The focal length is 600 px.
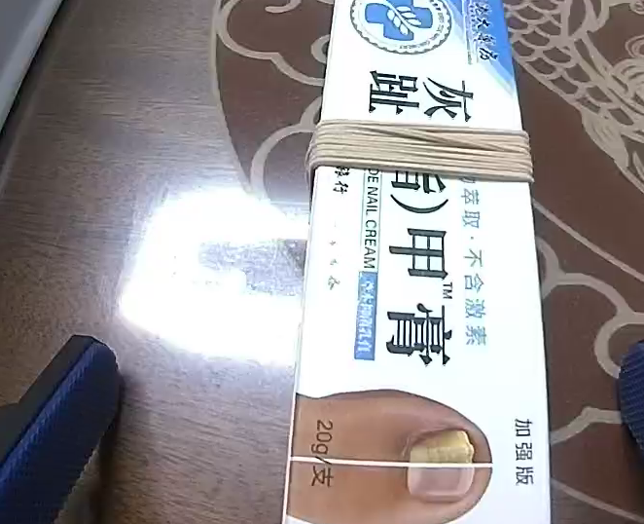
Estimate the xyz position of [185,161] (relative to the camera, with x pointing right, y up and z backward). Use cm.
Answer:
(-3.5, 2.5, -14.7)

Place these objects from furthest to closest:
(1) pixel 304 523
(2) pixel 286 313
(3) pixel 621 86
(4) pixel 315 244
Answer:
(3) pixel 621 86
(2) pixel 286 313
(4) pixel 315 244
(1) pixel 304 523

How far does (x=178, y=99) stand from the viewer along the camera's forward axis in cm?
15.7

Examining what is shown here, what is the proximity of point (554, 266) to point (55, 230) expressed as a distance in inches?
4.70

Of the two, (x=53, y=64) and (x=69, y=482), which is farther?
(x=53, y=64)

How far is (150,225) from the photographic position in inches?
5.50

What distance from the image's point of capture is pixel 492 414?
90mm

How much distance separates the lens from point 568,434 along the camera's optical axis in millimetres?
111

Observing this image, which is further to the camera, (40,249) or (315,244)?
(40,249)

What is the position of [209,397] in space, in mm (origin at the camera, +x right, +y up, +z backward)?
(-23, -28, -120)

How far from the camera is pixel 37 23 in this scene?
167mm

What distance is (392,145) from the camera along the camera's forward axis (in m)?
0.113

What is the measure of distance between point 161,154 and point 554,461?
11.7cm

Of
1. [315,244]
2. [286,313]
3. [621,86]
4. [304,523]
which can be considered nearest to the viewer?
[304,523]

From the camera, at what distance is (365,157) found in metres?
0.111

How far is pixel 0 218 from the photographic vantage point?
144mm

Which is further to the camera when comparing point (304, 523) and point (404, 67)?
point (404, 67)

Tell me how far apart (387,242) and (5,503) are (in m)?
0.075

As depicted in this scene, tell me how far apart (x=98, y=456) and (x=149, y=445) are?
1.2cm

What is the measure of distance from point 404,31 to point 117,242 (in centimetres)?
8.3

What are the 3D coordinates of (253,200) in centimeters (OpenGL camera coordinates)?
(-1.6, 1.4, -14.1)

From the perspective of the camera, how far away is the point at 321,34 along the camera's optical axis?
165 mm
